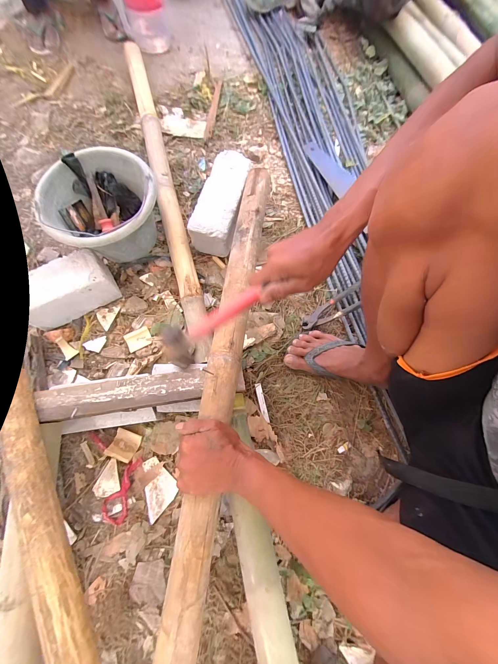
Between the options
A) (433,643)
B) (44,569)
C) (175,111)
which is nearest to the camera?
(433,643)

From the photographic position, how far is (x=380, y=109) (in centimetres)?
87.0

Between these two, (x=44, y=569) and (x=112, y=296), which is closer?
(x=44, y=569)

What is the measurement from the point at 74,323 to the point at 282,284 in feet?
1.88

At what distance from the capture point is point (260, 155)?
80.2cm

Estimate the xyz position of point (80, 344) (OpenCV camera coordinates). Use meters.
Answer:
(-0.409, 0.030, 0.621)

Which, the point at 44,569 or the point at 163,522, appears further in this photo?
the point at 163,522

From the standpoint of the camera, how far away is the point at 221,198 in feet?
2.08

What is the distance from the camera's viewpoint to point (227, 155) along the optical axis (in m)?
0.68

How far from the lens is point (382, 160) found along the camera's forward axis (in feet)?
1.04

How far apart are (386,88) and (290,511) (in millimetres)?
1303

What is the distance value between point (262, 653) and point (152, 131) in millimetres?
1155

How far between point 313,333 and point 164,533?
518mm

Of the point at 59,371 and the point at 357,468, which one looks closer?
the point at 357,468

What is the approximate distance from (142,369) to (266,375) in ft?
0.96

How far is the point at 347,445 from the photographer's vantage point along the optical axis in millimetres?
549

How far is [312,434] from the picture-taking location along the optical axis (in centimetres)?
55.3

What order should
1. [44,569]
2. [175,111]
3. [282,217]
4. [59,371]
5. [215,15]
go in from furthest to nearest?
[215,15] > [175,111] > [282,217] > [59,371] > [44,569]

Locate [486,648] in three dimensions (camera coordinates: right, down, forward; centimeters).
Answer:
(13.2, 17.5, 14.1)

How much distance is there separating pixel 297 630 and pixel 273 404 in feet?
1.31

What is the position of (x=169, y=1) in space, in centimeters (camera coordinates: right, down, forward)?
(-27.7, -115.7, 89.5)

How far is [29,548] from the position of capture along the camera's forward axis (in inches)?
14.14

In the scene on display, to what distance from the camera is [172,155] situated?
0.80 metres
